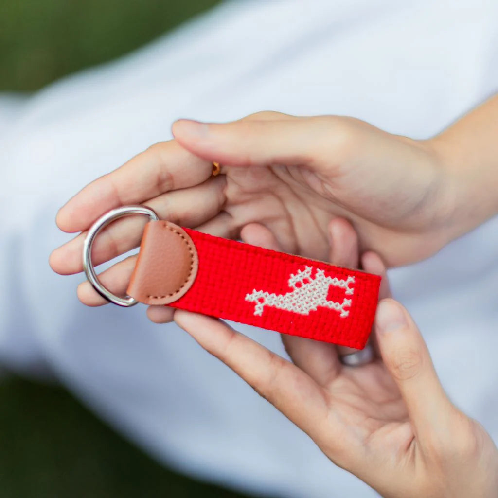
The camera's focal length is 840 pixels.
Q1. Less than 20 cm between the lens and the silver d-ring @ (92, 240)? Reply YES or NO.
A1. NO.

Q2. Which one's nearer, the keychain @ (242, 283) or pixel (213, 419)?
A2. keychain @ (242, 283)

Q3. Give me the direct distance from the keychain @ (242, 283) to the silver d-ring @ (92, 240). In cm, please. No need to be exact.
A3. 6

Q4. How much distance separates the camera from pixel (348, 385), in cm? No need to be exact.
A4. 36

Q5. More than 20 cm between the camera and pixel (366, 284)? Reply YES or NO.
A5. YES.

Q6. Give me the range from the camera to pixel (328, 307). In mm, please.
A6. 353

